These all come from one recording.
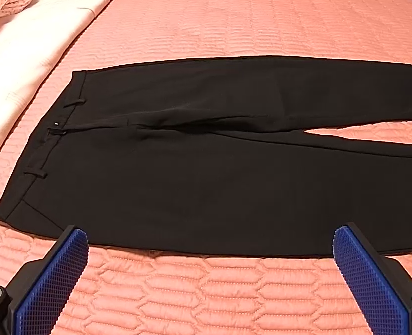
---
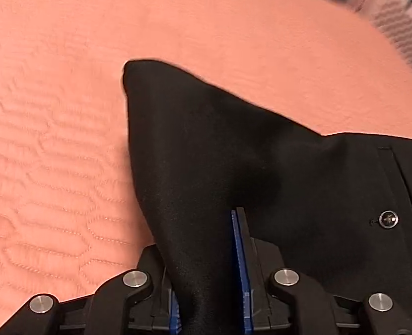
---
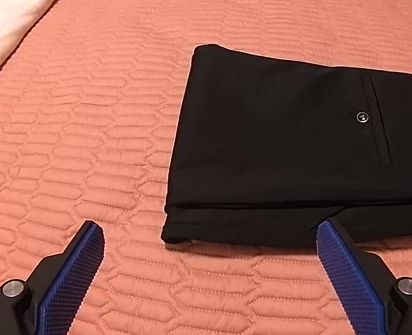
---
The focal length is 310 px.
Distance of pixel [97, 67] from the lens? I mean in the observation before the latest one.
It's roughly 37 cm from the lens.
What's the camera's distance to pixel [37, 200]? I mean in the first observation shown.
Close to 41 cm.
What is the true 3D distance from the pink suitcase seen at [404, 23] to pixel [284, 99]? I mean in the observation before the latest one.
Looks like 109 cm.
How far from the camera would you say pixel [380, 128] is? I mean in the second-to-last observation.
Its depth is about 46 cm.
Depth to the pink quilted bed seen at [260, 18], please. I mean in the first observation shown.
I'd estimate 70 cm.
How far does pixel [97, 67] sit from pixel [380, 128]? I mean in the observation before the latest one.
My estimate is 46 cm.
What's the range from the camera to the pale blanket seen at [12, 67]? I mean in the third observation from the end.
Roughly 64 cm from the viewpoint.
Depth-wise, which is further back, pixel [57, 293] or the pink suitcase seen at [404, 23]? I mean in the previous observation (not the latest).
It's the pink suitcase seen at [404, 23].
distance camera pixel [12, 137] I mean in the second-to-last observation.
Roughly 28 cm from the viewpoint.
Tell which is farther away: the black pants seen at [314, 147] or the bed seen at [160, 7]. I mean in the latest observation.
The bed, by depth.
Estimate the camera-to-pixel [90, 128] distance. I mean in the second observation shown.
Its depth is about 31 cm.
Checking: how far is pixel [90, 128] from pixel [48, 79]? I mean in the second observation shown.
About 10 cm, straight-line.
